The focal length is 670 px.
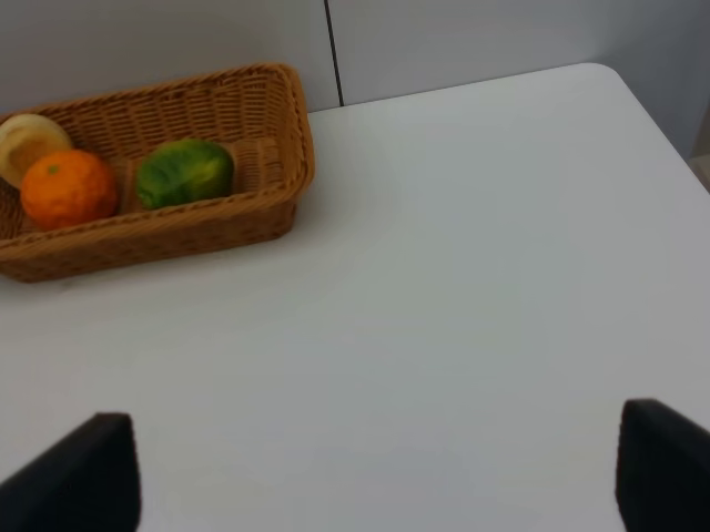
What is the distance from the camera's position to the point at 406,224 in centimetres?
55.3

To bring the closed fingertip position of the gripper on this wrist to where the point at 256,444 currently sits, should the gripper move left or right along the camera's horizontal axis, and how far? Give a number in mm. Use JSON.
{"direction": "left", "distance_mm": 66}

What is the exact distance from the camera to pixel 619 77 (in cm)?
66.7

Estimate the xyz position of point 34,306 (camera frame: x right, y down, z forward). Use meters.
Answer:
(-0.253, 0.029, 0.537)

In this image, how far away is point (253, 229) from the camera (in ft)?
1.76

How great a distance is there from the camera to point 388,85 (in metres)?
0.68

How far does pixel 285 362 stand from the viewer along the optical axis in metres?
0.47

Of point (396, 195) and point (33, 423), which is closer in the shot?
point (33, 423)

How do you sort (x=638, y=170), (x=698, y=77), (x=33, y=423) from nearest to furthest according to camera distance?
1. (x=33, y=423)
2. (x=638, y=170)
3. (x=698, y=77)

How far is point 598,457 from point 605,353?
0.252ft

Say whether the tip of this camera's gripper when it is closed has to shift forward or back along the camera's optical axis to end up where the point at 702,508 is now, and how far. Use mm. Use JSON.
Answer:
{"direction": "back", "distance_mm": 28}

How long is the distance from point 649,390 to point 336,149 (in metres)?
0.35

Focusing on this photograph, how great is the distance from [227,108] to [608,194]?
0.35 meters

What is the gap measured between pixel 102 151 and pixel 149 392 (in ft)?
0.94

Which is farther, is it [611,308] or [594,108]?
[594,108]

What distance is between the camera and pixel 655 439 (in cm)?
10.3

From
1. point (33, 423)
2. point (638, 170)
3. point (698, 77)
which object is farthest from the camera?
point (698, 77)

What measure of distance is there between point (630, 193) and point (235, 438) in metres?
0.36

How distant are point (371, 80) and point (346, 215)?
7.02 inches

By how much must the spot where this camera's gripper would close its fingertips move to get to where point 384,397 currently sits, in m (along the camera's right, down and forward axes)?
(0.016, 0.053, 0.318)

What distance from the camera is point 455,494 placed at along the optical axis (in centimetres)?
38.7

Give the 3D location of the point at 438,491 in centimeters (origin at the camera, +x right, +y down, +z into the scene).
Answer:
(4.9, 12.8, 38.9)

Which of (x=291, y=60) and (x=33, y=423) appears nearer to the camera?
(x=33, y=423)

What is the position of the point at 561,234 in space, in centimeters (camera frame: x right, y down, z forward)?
(16.3, -2.8, 52.3)

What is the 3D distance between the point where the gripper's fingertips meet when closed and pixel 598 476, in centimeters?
30.9

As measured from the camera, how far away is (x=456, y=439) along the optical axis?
1.347 feet

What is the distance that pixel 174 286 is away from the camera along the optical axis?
1.756ft
